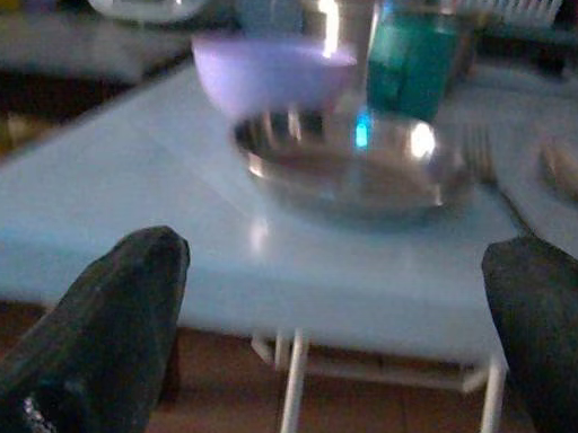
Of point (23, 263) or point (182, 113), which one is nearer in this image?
point (23, 263)

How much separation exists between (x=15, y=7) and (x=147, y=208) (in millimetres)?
959

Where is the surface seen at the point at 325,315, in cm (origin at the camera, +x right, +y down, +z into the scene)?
(1.9, 5.0, 23.0)

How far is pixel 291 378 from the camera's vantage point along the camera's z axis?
711 millimetres

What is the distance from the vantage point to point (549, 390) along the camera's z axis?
7.3cm

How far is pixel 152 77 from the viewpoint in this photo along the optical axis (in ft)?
1.979

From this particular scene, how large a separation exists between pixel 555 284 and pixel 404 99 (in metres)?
0.372

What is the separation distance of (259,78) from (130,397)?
0.311m

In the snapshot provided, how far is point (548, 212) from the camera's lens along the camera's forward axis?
0.965 feet

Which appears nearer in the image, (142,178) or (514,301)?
(514,301)

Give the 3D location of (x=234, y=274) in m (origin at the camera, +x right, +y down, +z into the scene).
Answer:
(-0.027, 0.029, 0.227)

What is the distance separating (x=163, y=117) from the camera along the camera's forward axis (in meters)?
0.390

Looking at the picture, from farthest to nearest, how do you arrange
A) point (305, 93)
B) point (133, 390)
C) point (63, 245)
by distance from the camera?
point (305, 93)
point (63, 245)
point (133, 390)

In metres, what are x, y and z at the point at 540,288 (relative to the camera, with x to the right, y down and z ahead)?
(0.043, 0.012, 0.077)

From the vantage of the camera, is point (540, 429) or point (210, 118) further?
point (210, 118)

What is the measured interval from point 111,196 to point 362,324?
0.509 feet

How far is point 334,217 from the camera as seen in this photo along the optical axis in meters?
0.259

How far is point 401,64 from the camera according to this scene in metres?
0.406

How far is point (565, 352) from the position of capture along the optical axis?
0.226ft

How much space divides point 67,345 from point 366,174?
10.82 inches

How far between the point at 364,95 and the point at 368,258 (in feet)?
1.012

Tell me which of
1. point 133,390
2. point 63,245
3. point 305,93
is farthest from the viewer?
point 305,93

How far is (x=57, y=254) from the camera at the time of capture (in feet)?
0.764
